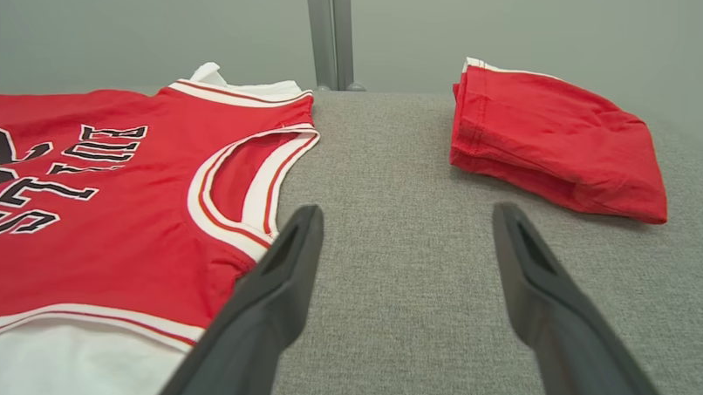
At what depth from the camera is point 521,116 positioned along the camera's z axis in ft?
1.03

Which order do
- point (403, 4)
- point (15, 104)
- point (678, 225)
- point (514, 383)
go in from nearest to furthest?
point (514, 383)
point (678, 225)
point (15, 104)
point (403, 4)

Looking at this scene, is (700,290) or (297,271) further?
(700,290)

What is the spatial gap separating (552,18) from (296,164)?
0.56m

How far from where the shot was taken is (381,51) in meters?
0.75

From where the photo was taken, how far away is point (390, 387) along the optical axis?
0.20 metres

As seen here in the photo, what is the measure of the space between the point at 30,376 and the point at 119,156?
0.18m

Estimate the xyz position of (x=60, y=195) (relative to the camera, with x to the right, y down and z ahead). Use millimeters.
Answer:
(-200, -1, 311)

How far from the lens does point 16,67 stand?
84.2 centimetres

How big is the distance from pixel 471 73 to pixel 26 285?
334 millimetres

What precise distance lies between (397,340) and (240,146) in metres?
0.21

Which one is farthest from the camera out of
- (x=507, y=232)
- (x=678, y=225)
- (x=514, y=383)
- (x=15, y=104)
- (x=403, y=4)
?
(x=403, y=4)

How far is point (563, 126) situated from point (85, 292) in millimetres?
326

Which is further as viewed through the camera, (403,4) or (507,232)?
(403,4)

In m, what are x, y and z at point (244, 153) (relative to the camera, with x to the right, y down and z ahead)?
(-0.082, -0.034, 0.341)

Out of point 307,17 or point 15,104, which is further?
point 307,17

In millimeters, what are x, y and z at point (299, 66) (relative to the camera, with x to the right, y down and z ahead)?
(-92, -233, 772)

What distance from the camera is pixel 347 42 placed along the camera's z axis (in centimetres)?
74.0

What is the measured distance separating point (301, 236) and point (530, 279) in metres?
0.05

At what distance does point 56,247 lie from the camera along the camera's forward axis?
0.884 feet

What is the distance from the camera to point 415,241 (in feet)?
0.86

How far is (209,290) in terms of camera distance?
0.23 m

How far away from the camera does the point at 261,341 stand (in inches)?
2.94
